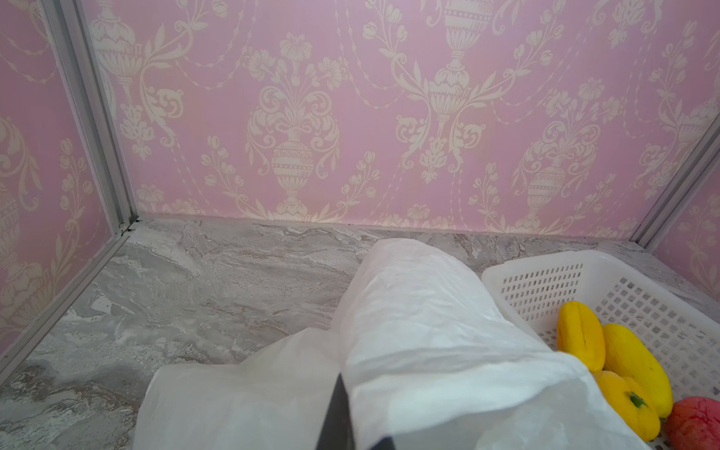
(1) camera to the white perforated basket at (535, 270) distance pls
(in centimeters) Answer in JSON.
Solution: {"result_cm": 45.8}
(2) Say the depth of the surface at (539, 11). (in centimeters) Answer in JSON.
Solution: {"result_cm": 49.5}
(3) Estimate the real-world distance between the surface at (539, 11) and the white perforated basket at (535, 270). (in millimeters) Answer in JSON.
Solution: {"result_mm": 401}
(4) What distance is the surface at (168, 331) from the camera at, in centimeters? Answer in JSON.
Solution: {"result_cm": 39.4}
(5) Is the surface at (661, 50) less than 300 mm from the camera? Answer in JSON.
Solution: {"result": false}
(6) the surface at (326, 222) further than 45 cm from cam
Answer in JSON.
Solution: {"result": true}
